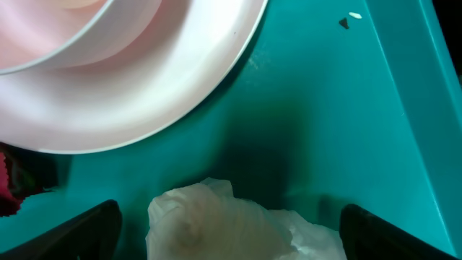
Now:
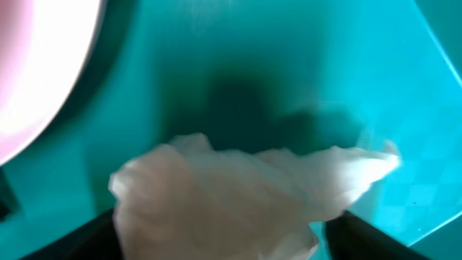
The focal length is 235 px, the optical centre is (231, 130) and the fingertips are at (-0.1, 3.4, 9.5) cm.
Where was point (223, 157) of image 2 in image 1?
[243, 203]
